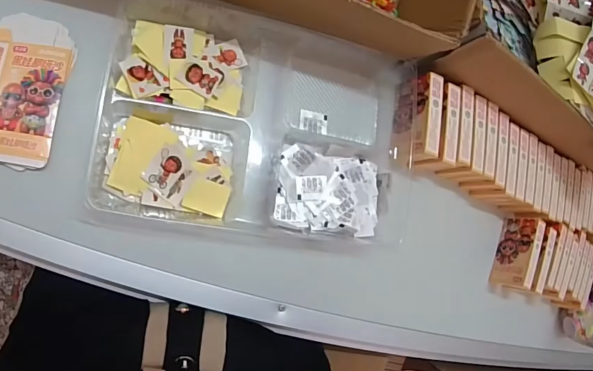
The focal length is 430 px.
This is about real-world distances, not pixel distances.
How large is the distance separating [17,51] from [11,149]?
0.10 metres

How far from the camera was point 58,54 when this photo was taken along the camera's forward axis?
1.142 ft

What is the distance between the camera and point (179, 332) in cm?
37.4

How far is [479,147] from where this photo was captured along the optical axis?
0.46 metres

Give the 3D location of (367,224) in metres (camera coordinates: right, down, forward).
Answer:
(0.077, 0.041, 0.454)

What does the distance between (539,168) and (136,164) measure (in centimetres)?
49.9

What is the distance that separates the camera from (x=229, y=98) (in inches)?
16.13

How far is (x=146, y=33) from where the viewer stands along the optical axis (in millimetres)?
372

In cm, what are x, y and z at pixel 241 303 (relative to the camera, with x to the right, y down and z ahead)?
(-5.3, 12.0, 41.8)

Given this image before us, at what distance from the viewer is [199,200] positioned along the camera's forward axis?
1.283ft

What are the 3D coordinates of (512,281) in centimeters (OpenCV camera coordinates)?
(29.7, 12.5, 51.3)

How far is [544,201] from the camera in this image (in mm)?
515

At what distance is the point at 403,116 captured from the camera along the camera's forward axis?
1.541 feet

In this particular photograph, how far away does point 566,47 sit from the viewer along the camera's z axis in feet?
1.48

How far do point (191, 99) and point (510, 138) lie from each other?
0.39 metres
